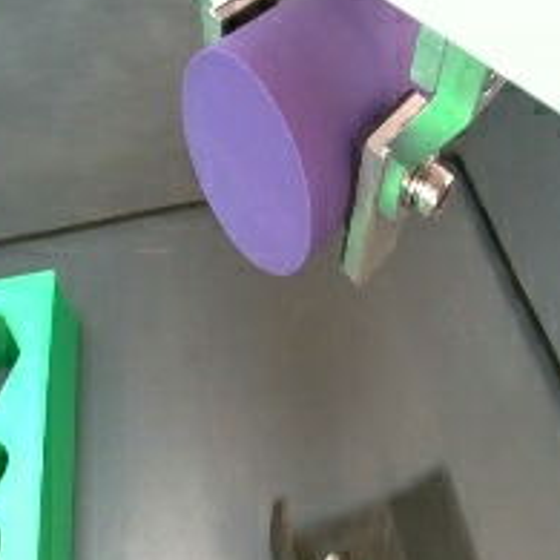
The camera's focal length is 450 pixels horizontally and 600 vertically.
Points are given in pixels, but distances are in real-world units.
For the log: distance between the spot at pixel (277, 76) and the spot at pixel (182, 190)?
27.6 centimeters

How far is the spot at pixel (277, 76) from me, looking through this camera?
10.9 centimeters

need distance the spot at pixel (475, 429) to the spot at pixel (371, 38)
25.0 centimeters

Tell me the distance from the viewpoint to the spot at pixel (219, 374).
31.9 centimeters

